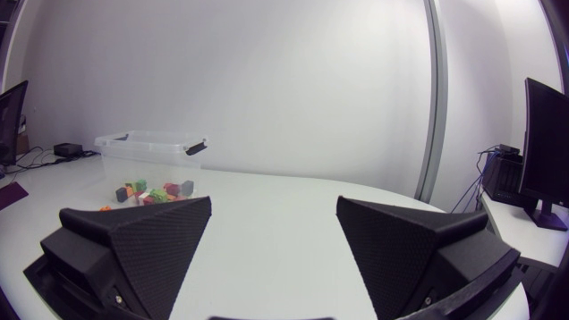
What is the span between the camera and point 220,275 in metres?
0.275

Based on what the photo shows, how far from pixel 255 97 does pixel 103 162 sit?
1.893 ft

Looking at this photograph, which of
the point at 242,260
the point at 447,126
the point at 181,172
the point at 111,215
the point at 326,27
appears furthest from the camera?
the point at 447,126

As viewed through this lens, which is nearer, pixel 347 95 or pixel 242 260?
pixel 242 260

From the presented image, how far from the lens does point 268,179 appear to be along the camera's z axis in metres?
0.752

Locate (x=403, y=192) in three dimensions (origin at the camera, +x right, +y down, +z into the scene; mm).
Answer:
(587, 166, 870)

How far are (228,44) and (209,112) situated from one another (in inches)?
11.28

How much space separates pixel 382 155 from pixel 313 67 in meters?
0.476

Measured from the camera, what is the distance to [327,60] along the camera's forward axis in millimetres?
720

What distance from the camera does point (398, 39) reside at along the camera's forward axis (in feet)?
2.275

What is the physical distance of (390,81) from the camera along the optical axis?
29.32 inches

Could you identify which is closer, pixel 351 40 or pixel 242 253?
pixel 242 253

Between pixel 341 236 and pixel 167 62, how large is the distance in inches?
35.23

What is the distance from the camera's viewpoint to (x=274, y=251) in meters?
0.355

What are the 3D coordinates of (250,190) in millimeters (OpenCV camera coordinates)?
(-105, 98, 631)

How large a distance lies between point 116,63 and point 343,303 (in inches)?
47.84

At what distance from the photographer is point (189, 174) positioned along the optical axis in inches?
17.41

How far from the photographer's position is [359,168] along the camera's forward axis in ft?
2.736

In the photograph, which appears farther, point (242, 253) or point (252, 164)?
point (252, 164)

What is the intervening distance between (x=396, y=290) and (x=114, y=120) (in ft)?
3.766

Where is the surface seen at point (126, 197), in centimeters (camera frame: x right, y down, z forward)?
(-39.9, 10.3, 39.7)

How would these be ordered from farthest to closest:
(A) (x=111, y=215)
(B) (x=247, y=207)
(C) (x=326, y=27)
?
(C) (x=326, y=27) > (B) (x=247, y=207) > (A) (x=111, y=215)

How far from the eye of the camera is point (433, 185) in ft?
1.940
